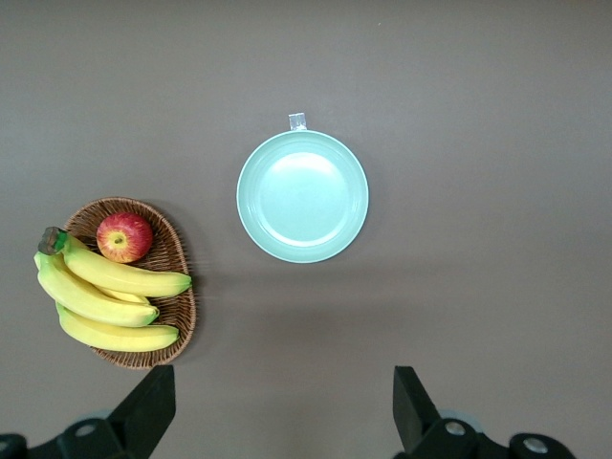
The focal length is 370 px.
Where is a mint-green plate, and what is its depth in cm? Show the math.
Position in the image: (302, 195)
Edge pixels: (255, 149), (349, 243)
Apparent size = √((349 - 255)² + (243 - 149)²) = 133 px
True size ≈ 19.8 cm
Depth = focal length × true size / apparent size = 370 × 19.8 / 133 = 55.1 cm
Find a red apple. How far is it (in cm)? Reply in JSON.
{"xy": [124, 238], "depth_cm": 53.3}
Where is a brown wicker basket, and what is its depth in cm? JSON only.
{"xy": [177, 253], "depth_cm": 57.2}
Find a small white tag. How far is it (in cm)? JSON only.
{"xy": [296, 121], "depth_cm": 56.3}
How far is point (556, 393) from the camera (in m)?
0.59
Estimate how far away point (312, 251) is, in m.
0.57
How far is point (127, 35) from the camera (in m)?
0.56
